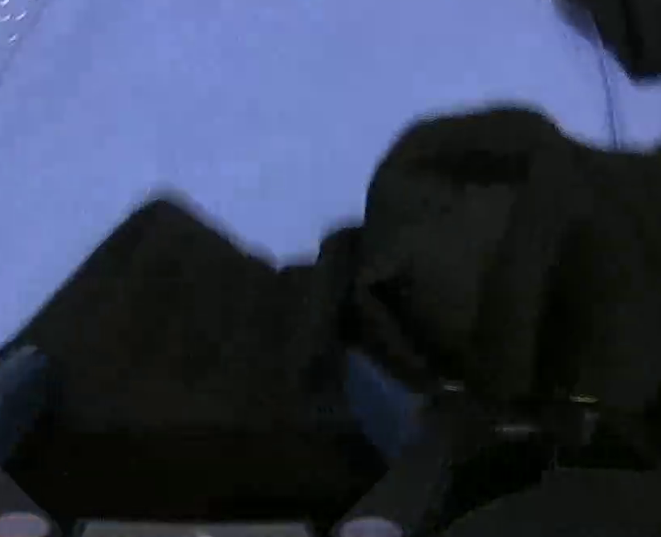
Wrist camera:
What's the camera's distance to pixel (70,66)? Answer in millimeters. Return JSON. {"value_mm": 191}
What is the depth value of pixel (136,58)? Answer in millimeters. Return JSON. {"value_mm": 192}
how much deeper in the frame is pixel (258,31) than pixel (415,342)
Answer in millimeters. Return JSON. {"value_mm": 83}
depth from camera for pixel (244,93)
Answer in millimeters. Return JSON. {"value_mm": 183}
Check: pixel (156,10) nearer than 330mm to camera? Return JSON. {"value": true}
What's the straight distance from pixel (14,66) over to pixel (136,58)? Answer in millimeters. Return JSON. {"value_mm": 51}
